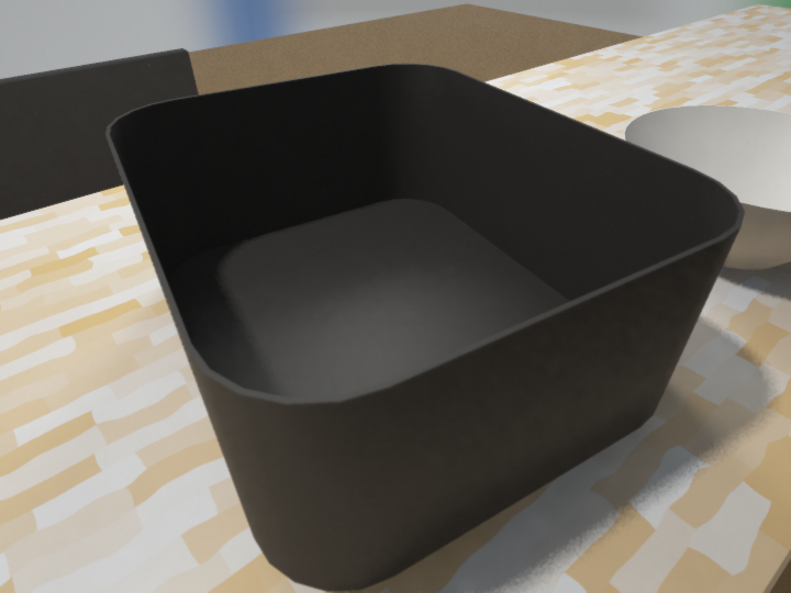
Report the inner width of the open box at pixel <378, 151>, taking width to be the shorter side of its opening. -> around 24.8 centimetres
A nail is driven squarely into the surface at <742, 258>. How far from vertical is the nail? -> around 51°
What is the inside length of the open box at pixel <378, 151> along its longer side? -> around 29.8 centimetres
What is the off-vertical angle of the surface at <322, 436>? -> around 0°
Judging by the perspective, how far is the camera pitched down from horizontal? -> around 38°
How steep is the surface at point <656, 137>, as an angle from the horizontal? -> around 57°
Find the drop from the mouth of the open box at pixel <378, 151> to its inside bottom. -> around 12.1 centimetres
